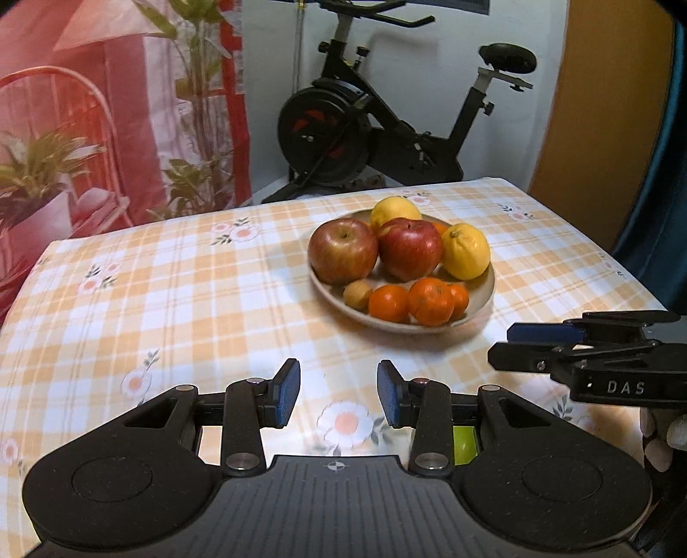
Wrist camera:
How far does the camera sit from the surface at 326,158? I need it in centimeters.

135.4 cm

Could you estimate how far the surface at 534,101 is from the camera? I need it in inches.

38.4 in

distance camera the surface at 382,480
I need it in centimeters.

5.4 cm

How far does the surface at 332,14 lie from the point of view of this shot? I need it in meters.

1.132 m

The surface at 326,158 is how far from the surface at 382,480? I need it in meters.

1.446 m

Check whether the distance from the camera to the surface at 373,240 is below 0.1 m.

nope

